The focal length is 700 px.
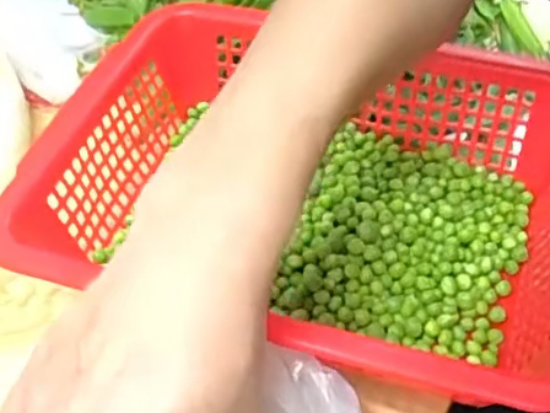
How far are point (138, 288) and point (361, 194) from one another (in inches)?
7.88

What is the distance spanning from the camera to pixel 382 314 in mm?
384

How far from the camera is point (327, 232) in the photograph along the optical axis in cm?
41.4

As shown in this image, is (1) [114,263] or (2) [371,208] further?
(2) [371,208]

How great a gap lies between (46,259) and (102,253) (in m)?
0.084

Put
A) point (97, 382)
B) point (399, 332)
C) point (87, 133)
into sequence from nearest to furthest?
point (97, 382)
point (399, 332)
point (87, 133)

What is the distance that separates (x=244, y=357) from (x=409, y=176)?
0.220 meters

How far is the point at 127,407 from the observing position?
0.246 meters

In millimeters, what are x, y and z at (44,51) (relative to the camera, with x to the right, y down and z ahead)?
(-180, -122, 569)

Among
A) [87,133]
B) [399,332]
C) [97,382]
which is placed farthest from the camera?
[87,133]

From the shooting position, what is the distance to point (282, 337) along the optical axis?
30.0 cm

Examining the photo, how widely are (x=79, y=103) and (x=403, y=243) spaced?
0.206m

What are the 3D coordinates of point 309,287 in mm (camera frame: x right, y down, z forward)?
(20, 45, 388)

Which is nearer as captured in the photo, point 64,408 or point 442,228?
point 64,408

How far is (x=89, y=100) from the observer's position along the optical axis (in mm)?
423

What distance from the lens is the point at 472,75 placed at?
1.377 ft

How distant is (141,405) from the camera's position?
245 millimetres

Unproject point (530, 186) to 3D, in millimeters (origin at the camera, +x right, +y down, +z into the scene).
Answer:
(163, -13, 435)

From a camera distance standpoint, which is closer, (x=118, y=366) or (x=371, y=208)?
(x=118, y=366)

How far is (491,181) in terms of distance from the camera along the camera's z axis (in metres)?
0.441

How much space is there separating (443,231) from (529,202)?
67 mm

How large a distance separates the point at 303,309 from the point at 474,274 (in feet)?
0.336

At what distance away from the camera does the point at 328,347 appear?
0.296 meters
